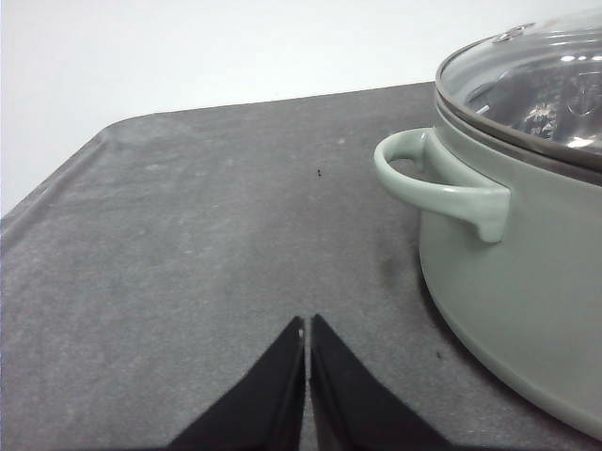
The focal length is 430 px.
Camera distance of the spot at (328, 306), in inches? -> The spot at (328, 306) sits about 11.8 inches away.
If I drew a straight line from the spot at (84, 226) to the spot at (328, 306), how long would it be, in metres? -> About 0.285 metres, straight-line.
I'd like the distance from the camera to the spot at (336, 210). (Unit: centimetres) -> Around 40.6 centimetres.
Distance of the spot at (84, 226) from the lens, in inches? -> Depth: 17.2 inches.
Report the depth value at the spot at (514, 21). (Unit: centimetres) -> It's roughly 66.4 centimetres from the lens.
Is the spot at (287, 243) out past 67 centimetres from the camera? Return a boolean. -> false
